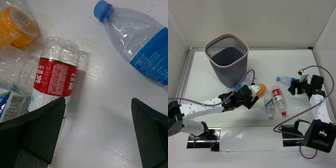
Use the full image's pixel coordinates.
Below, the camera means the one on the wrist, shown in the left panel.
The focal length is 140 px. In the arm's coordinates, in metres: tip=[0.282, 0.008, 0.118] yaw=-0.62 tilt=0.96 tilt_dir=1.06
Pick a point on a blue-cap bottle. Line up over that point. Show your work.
Blue-cap bottle: pixel (155, 55)
Where the gripper would land: (108, 98)
Error right in the image: about 0.074 m
Error up in the image: about 0.061 m
Image right, in the arm's axes = (cos(yaw), sin(yaw)) = (cos(-0.62), sin(-0.62)) = (0.814, -0.581)
Image up, in the arm's axes = (-sin(yaw), cos(yaw)) = (0.581, 0.814)
Move = error right * image right + error up * image up = 0.074 * (0.814, -0.581) + 0.061 * (0.581, 0.814) = (0.096, 0.007) m
New position = tip + move = (0.282, 0.008) + (0.096, 0.007) = (0.378, 0.015) m
Distance to move = sqrt(0.096^2 + 0.007^2) = 0.096 m
Lined up before the move (within 0.02 m)? 0.096 >= 0.02, so no
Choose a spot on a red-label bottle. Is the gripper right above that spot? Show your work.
Red-label bottle: pixel (56, 78)
Where the gripper would land: (108, 98)
Error right in the image: about -0.073 m
Error up in the image: about 0.030 m
Image right, in the arm's axes = (cos(yaw), sin(yaw)) = (cos(-0.62), sin(-0.62)) = (0.814, -0.581)
Image up, in the arm's axes = (-sin(yaw), cos(yaw)) = (0.581, 0.814)
Move = error right * image right + error up * image up = -0.073 * (0.814, -0.581) + 0.030 * (0.581, 0.814) = (-0.042, 0.067) m
New position = tip + move = (0.282, 0.008) + (-0.042, 0.067) = (0.240, 0.075) m
Distance to move = sqrt((-0.042)^2 + 0.067^2) = 0.079 m
Lined up (within 0.02 m)? 0.079 >= 0.02, so no
